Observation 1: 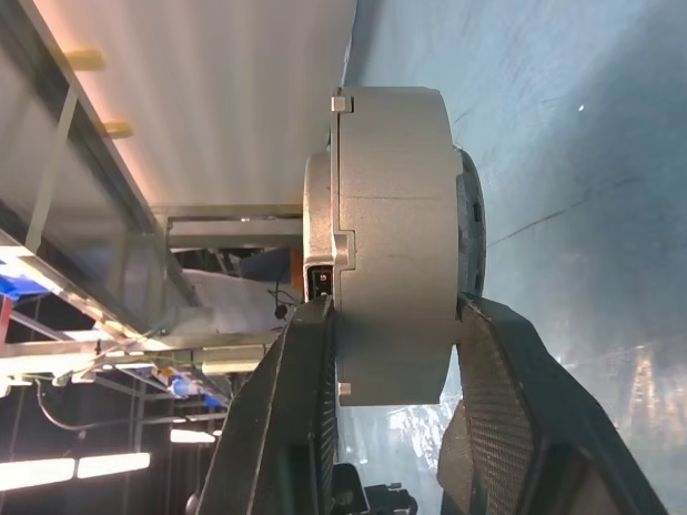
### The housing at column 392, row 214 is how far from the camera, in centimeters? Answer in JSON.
{"answer_cm": 9.3}

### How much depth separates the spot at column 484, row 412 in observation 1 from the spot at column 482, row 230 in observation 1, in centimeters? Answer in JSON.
{"answer_cm": 2.7}

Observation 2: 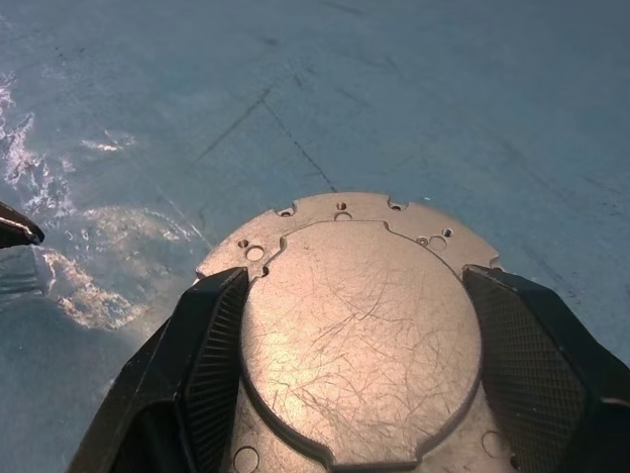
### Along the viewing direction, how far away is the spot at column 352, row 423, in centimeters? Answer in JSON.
{"answer_cm": 7.7}

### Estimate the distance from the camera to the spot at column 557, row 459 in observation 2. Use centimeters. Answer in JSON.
{"answer_cm": 6.6}

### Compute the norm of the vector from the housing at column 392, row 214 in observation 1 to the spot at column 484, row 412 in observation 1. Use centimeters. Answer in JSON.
{"answer_cm": 4.2}

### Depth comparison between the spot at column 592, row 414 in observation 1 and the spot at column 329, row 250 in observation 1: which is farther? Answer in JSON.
{"answer": "spot at column 329, row 250 in observation 1"}

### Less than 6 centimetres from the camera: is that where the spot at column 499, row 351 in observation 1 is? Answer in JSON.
{"answer": false}

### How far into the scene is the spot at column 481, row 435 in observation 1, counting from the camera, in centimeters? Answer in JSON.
{"answer_cm": 7.9}

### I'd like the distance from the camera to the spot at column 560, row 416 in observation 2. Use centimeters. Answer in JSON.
{"answer_cm": 6.5}

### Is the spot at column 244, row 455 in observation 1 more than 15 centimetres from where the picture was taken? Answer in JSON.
{"answer": false}

